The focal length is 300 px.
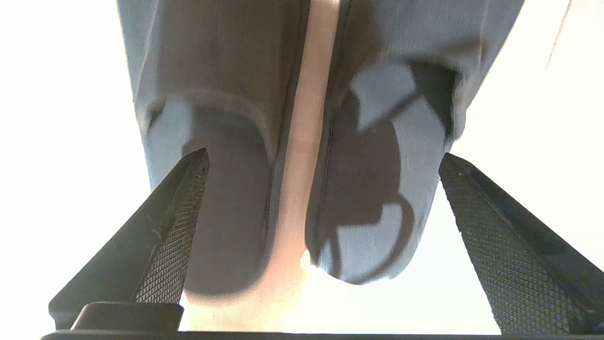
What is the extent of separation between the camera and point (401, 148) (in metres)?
0.175

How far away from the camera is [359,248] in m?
0.188

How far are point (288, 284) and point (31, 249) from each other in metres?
0.170

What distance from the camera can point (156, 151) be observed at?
0.162 meters

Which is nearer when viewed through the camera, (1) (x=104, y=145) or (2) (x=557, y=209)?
(1) (x=104, y=145)

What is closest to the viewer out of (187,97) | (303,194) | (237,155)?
(187,97)

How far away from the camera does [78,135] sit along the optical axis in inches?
7.29

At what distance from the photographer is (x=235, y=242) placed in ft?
0.626

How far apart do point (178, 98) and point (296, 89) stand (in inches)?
2.98

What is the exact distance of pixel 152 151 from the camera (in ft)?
0.535

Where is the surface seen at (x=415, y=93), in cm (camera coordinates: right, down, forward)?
(6.1, -4.3, 16.7)

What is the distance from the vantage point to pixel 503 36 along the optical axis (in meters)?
0.193

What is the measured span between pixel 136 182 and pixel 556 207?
299 mm

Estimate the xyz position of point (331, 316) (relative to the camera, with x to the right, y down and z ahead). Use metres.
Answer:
(0.021, 0.109, 0.228)

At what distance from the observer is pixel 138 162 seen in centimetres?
19.2

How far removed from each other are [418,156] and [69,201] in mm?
219

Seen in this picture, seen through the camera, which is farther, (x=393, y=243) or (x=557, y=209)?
(x=557, y=209)

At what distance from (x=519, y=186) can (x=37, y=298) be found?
1.131 feet

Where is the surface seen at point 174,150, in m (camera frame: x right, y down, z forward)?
(-0.068, -0.011, 0.160)

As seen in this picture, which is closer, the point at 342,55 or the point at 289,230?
the point at 342,55

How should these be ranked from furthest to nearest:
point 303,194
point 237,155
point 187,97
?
point 303,194 > point 237,155 > point 187,97

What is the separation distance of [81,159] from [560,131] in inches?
12.64

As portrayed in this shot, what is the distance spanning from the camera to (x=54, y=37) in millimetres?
173
